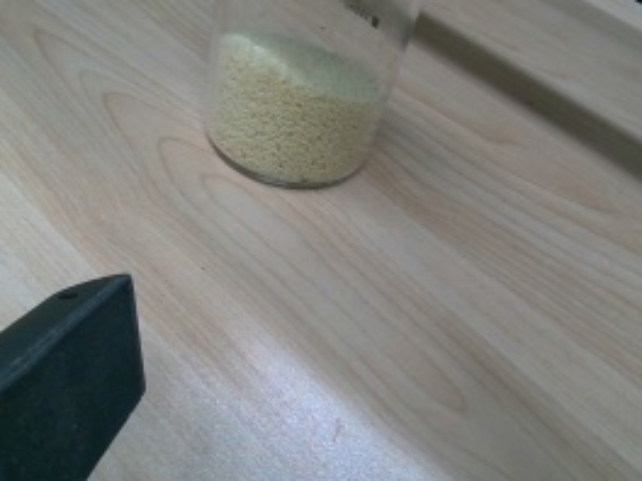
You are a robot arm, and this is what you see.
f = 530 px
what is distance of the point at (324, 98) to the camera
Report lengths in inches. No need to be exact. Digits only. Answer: 6
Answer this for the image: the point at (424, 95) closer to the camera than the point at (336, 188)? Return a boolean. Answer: False
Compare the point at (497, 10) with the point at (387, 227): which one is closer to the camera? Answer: point at (387, 227)
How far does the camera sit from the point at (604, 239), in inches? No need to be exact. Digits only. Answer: 8
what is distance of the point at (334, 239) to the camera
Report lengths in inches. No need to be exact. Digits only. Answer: 6
